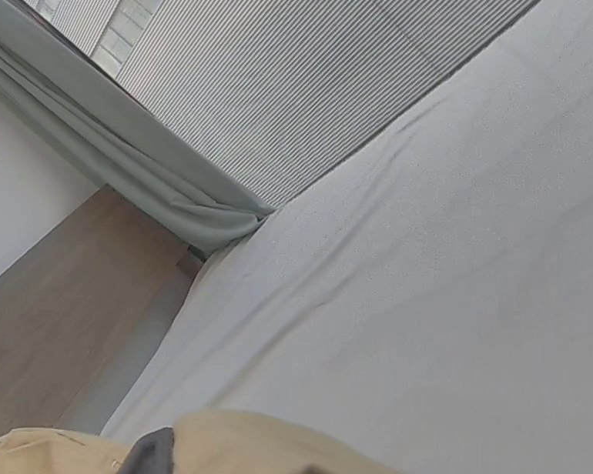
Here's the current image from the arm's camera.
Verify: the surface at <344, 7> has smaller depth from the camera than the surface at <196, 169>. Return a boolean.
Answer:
True
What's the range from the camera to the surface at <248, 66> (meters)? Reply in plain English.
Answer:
The surface at <248, 66> sits 1.16 metres from the camera.
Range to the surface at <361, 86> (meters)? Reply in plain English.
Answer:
Along the camera's viewing axis, the surface at <361, 86> is 1.14 metres out.
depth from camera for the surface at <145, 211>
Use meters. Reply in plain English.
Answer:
From the viewpoint of this photo, the surface at <145, 211> is 1.28 metres away.
